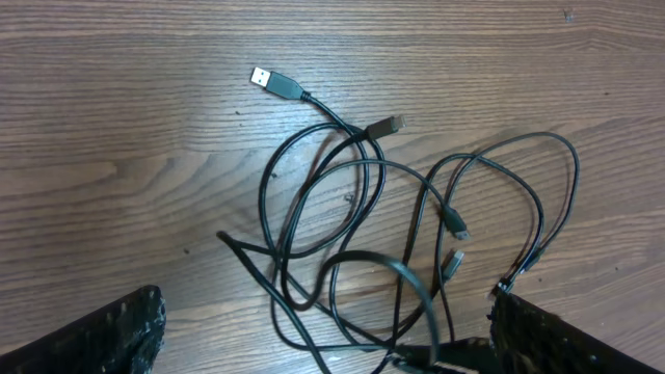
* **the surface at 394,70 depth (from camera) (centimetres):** 30.5
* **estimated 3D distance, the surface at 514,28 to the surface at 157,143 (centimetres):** 35.3
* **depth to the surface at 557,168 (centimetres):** 38.0
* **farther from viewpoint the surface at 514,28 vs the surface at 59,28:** surface at 514,28
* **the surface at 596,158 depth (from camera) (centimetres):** 39.7
